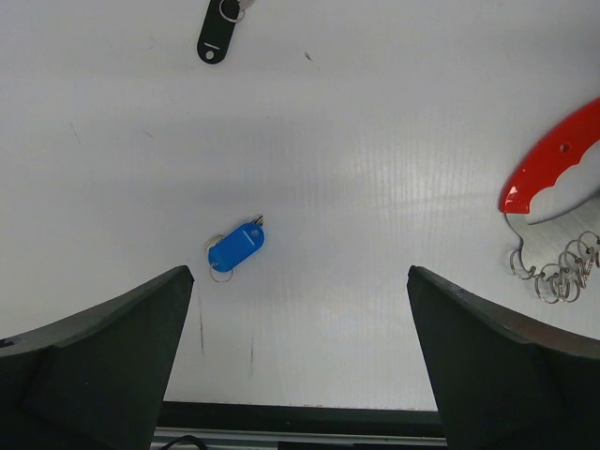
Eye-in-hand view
### If a vertical line is drawn on the image halfway between the blue key seen at x=247, y=238 and the curved red plastic segment, is the blue key seen at x=247, y=238 to its left or right?
A) right B) left
B

### If something is placed just right of the blue key seen at x=247, y=238 in the picture, is it on the side of the blue key seen at x=247, y=238 that faces the curved red plastic segment?
A) yes B) no
A

